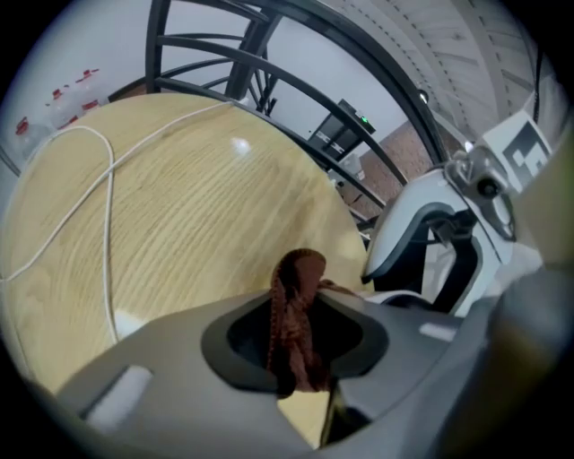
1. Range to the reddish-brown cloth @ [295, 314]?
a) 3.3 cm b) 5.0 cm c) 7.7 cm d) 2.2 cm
c) 7.7 cm
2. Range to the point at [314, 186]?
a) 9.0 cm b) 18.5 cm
b) 18.5 cm
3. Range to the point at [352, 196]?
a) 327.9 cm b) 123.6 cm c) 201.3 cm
a) 327.9 cm
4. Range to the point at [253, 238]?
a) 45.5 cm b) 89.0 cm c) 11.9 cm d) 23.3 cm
c) 11.9 cm
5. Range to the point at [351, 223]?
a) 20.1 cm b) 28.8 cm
a) 20.1 cm
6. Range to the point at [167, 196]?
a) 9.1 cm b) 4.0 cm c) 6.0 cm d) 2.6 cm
a) 9.1 cm
